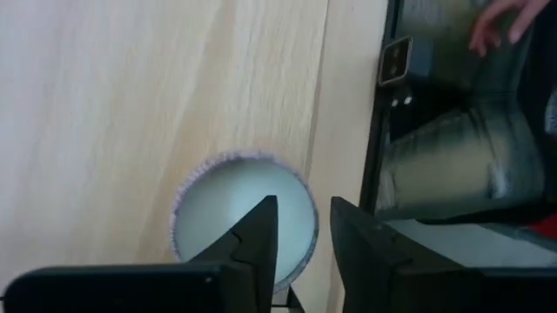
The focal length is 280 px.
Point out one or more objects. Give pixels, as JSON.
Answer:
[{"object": "round white cup", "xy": [218, 213]}]

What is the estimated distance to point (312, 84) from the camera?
32.5 centimetres

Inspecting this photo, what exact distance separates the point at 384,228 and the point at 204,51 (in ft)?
0.904

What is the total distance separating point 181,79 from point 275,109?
0.336 ft

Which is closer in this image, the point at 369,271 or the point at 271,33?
the point at 369,271

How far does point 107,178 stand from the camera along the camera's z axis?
0.268m

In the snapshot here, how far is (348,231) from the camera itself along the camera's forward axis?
3.34 inches

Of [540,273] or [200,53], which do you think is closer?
[540,273]

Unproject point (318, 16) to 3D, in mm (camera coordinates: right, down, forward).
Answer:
(44, -168, 327)

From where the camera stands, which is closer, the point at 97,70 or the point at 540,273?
the point at 540,273

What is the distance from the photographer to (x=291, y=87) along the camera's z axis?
31.9cm

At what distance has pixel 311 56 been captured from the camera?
0.325m

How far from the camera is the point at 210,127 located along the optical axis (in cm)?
29.4

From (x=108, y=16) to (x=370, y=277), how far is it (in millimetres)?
326

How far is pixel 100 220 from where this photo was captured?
0.871ft

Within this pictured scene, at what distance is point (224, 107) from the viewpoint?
0.298 m

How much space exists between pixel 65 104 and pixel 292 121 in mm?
224

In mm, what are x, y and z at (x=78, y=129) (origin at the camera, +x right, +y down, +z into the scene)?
(-193, -28, 266)
